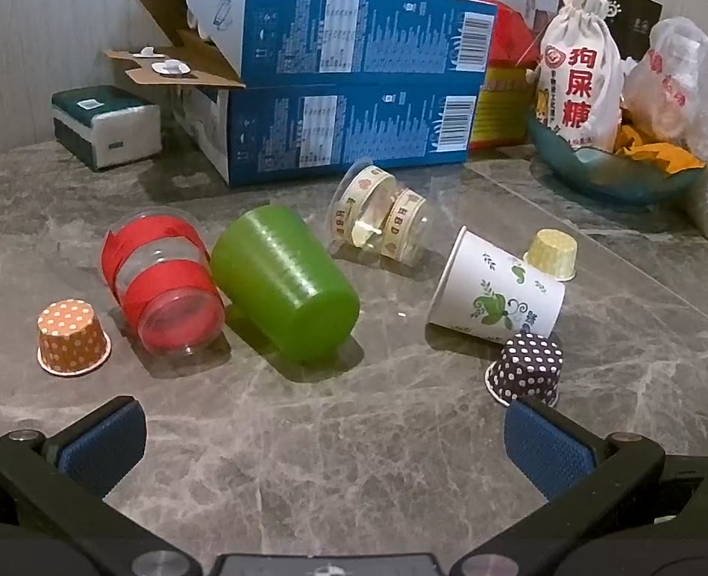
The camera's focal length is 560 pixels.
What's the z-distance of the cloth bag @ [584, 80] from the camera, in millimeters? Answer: 561mm.
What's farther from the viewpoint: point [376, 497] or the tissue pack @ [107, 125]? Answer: Farther: the tissue pack @ [107, 125]
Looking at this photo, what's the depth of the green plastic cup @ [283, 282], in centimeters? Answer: Around 32.1cm.
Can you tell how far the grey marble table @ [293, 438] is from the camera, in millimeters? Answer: Looks like 293mm.
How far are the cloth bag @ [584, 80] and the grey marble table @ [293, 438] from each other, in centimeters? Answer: That's roughly 50.8cm.
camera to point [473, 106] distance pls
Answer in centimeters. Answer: Point [473, 106] sits about 64.4cm away.
